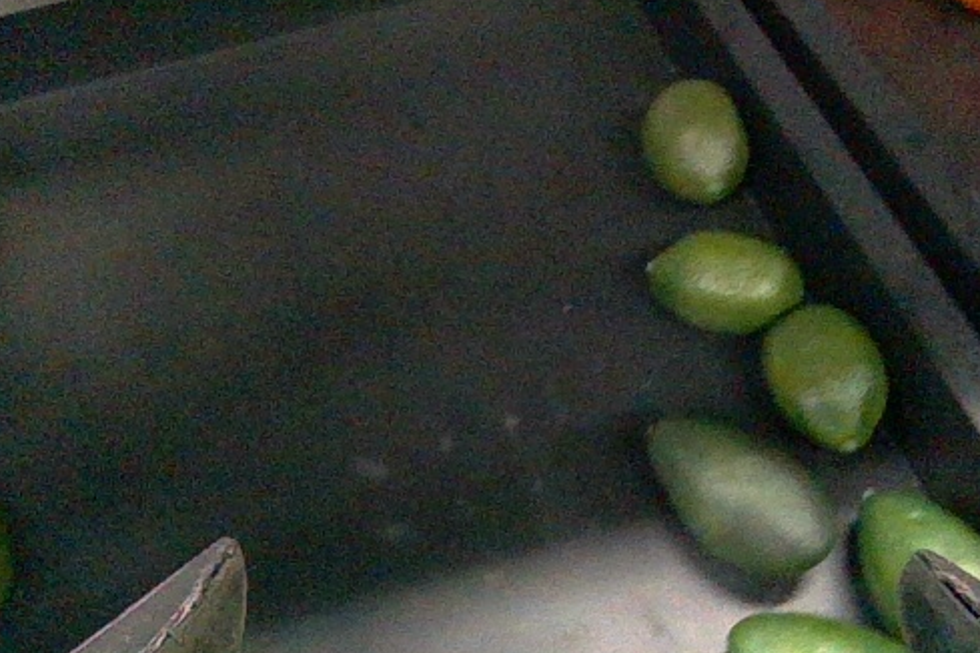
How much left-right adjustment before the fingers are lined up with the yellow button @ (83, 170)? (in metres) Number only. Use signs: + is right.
No yellow button visible
The avocado @ (738, 495), left or right of the fingertips, and how much? (in metres) Number only. Positive means right.
0.093
